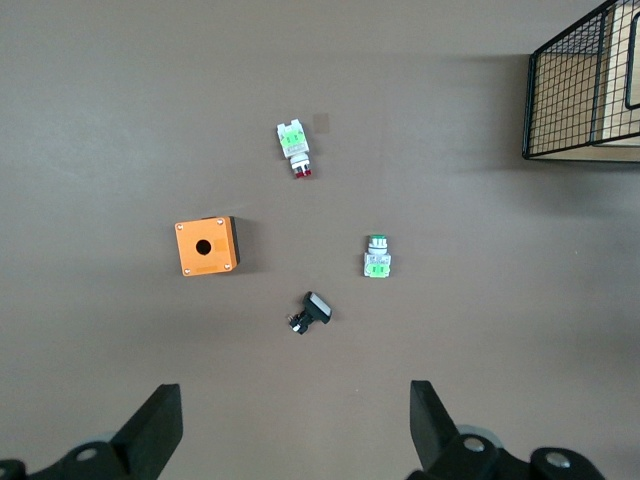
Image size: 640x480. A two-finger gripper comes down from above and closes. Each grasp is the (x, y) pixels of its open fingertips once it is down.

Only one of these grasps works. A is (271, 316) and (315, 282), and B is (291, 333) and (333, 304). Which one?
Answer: B

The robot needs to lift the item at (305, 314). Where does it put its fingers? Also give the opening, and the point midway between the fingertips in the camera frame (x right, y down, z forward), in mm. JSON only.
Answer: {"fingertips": [[307, 287], [311, 336]], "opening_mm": 80, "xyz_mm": [-21, 107, 616]}

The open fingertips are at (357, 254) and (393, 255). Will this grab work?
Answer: Yes

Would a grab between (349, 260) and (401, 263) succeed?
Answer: Yes

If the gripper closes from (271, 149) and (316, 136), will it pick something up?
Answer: Yes

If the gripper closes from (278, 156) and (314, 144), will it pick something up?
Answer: Yes

